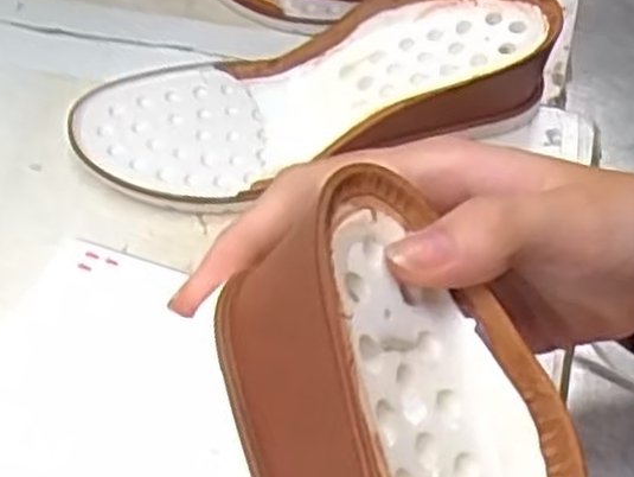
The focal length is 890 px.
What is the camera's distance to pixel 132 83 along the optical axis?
1.629 ft

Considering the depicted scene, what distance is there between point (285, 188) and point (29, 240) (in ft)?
0.804

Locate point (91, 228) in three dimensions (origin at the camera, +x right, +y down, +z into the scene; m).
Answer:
(-0.113, -0.005, 0.456)

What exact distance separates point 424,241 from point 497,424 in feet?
0.159

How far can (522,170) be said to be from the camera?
0.854 ft

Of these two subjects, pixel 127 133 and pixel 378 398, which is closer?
pixel 378 398

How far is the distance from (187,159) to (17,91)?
123mm

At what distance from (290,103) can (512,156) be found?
0.223 metres

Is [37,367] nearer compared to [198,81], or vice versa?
[37,367]

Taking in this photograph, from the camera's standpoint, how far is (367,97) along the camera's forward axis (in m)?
0.445

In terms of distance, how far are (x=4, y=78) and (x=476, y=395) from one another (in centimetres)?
39.6

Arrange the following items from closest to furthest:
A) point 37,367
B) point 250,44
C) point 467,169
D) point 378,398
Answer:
point 378,398
point 467,169
point 37,367
point 250,44

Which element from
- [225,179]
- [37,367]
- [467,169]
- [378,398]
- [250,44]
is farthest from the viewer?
[250,44]

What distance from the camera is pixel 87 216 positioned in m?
0.461

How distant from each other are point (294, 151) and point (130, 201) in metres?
0.087

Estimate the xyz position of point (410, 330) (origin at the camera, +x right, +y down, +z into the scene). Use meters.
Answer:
(0.023, 0.023, 0.223)

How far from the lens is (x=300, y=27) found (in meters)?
0.523

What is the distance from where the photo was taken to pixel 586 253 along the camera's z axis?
0.243 meters

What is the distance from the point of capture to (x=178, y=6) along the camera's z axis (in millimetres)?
552

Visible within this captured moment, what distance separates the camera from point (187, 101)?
491mm

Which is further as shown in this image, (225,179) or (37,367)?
(225,179)

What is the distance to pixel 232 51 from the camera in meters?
0.519

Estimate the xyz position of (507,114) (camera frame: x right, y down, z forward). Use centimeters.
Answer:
(10.0, -6.5, 46.1)
